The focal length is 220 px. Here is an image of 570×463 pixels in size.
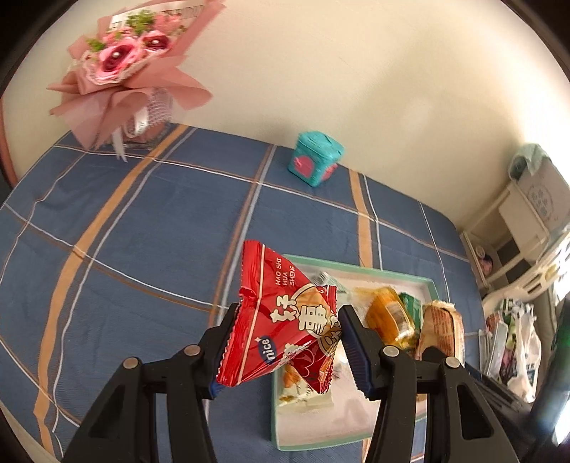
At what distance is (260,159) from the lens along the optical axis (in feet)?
1.38

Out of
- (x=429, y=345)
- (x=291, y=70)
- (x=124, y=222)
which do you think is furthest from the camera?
(x=291, y=70)

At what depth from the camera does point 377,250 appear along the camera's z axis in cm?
37.3

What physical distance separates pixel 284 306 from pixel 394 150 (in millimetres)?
517

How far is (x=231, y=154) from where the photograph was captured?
1.320ft

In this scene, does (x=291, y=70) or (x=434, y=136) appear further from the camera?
(x=434, y=136)

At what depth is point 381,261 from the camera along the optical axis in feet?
1.19

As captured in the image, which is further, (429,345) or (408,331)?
(408,331)

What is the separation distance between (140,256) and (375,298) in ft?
1.04

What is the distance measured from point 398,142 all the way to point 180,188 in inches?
18.95

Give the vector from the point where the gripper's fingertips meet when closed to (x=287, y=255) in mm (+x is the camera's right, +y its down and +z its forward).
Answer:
(-1, -28, 144)

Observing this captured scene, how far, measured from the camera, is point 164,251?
10.10 inches

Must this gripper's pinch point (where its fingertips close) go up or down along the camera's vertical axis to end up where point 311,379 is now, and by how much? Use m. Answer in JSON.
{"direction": "down", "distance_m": 0.038}

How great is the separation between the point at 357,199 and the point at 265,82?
1.055ft

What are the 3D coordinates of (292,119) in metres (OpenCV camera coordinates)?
(0.009, -0.291, 0.423)

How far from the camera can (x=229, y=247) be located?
0.29 meters

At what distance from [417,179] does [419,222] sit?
12.6cm

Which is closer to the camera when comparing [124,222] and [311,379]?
[311,379]

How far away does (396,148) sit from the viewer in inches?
17.46

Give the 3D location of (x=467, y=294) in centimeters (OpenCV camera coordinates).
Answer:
(45.3, 11.2, 40.7)

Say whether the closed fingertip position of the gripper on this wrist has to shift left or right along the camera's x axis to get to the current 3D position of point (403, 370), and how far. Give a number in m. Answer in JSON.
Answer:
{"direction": "right", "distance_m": 0.039}

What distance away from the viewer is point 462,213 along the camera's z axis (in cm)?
56.0

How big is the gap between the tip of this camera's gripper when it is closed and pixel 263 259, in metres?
0.04

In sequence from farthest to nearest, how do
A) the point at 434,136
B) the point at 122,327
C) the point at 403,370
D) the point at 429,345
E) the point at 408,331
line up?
the point at 434,136 → the point at 408,331 → the point at 122,327 → the point at 429,345 → the point at 403,370

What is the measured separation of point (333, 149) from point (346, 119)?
0.386 ft

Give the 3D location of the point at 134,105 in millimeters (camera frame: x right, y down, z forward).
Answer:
(-218, -205, 199)

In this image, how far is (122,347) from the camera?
0.17 m
